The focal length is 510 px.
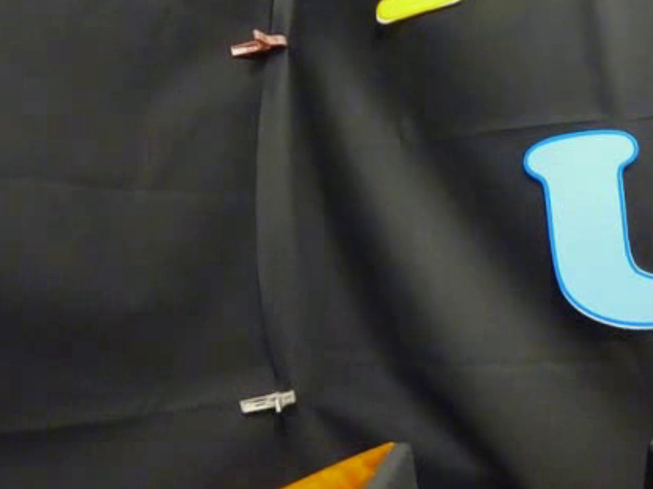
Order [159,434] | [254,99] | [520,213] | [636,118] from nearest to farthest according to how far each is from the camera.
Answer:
[636,118] → [520,213] → [159,434] → [254,99]

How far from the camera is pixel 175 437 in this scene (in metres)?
0.785

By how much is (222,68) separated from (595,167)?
2.296 ft

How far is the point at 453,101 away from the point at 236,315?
56.2cm

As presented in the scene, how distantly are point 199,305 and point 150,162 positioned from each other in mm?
278

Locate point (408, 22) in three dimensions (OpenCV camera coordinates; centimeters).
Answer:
(11.3, -43.1, 78.8)

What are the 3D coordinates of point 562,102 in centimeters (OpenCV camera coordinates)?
(32.4, -23.4, 63.3)

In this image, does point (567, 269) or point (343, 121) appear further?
point (343, 121)

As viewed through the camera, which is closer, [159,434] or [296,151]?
[159,434]

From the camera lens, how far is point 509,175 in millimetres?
684

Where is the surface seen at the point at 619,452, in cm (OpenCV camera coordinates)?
(38.7, 35.1, 57.4)

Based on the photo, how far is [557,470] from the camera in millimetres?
633

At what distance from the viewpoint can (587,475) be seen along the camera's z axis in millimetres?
603

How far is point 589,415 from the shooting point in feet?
1.985

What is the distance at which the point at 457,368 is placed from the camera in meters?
0.732

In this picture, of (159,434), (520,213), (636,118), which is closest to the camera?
(636,118)

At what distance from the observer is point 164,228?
32.48 inches

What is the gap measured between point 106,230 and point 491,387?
2.141 feet

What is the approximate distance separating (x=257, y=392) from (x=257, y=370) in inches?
1.83

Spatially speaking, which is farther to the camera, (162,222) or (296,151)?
(296,151)

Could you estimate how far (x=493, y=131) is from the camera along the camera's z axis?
2.289 feet

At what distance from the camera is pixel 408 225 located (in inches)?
30.78

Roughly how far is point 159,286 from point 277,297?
23.5 centimetres
